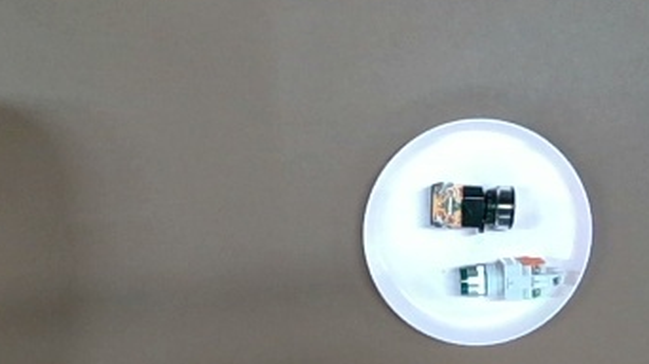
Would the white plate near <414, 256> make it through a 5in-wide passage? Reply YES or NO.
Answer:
NO.
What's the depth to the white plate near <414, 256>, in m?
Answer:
0.614
